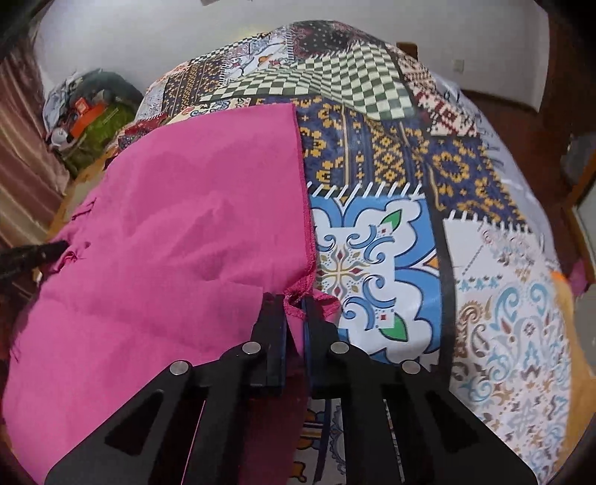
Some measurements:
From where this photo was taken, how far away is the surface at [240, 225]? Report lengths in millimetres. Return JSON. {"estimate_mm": 150}
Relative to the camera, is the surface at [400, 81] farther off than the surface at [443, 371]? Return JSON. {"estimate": true}
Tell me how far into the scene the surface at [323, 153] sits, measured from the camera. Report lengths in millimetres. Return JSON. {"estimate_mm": 192}
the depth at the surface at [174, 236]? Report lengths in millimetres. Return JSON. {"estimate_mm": 145}
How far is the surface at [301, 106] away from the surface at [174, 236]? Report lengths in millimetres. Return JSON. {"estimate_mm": 179}
